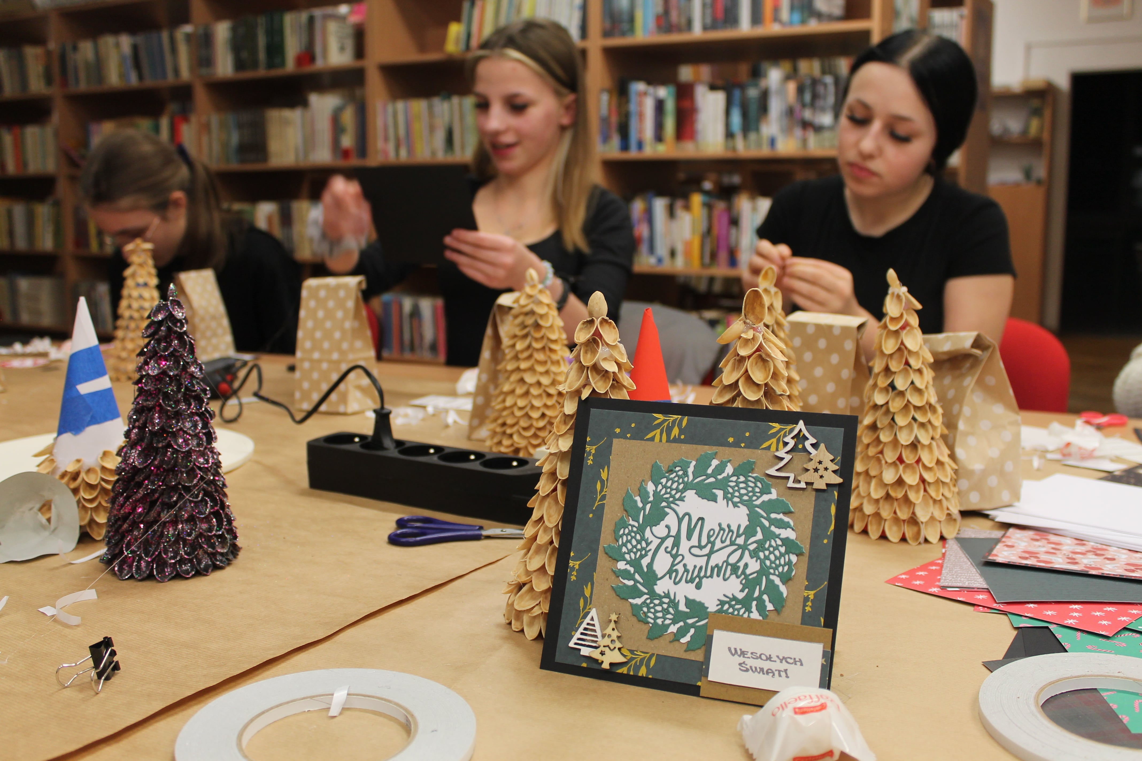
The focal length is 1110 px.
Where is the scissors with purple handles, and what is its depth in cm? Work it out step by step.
Position in the image: (443, 532)
Opposite edges: (389, 534), (522, 533)
Size in the image = √((522 - 389)² + (534 - 533)²) = 133 px
Actual size ≈ 10.4 cm
Distance from the camera = focal length × actual size / size in the image = 1110 × 10.4 / 133 = 86.8 cm
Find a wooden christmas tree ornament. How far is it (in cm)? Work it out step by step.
Position in the image: (552, 486)
Opposite edges: (517, 630), (603, 298)
Size in the image = √((603 - 517)² + (630 - 298)²) = 343 px
Actual size ≈ 21.5 cm
Distance from the camera = focal length × actual size / size in the image = 1110 × 21.5 / 343 = 69.6 cm
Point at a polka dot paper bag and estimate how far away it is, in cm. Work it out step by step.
Position in the image: (979, 418)
Opposite edges: (958, 333), (997, 507)
Size in the image = √((997 - 958)² + (507 - 333)²) = 178 px
Actual size ≈ 14.8 cm
Distance from the camera = focal length × actual size / size in the image = 1110 × 14.8 / 178 = 92.3 cm
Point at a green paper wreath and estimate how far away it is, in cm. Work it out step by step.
Position in the image: (756, 546)
Opposite edges: (612, 586), (788, 504)
Size in the image = √((788 - 612)² + (586 - 504)²) = 194 px
Actual size ≈ 11.3 cm
Distance from the camera = focal length × actual size / size in the image = 1110 × 11.3 / 194 = 64.7 cm
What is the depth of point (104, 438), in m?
0.87
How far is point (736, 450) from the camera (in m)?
0.65
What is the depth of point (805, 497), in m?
0.64
